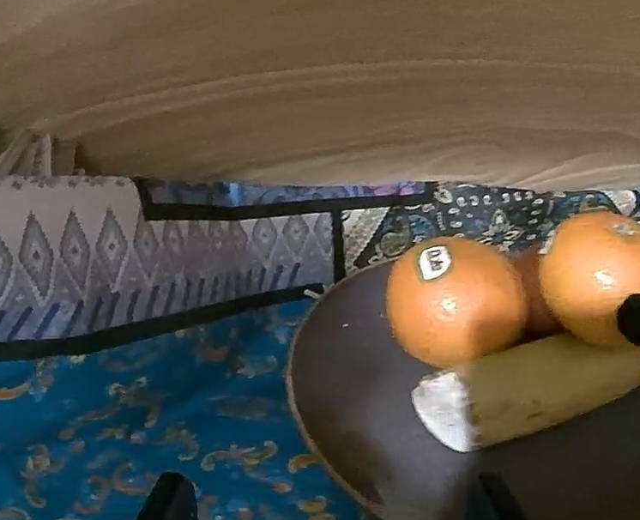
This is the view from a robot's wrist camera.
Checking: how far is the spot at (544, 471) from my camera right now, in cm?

It's about 19cm away.

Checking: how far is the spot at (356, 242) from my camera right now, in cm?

It's about 30cm away.

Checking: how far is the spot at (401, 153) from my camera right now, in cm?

It's about 32cm away.

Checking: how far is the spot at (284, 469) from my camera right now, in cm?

It's about 20cm away.

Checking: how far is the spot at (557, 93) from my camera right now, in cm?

It's about 32cm away.

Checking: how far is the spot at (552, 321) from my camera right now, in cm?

It's about 22cm away.

